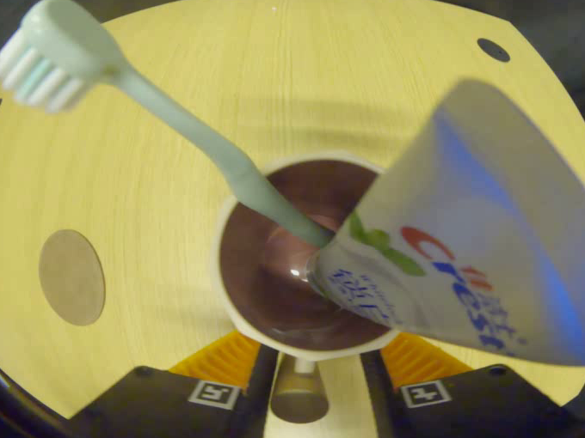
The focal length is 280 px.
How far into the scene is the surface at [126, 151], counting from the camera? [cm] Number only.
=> 21.3
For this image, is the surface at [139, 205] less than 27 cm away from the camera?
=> yes
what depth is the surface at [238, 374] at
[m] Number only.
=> 0.085
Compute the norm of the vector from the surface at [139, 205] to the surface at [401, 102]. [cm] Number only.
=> 25.1
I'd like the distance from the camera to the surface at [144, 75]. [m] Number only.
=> 0.233
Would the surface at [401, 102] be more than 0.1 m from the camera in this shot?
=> yes
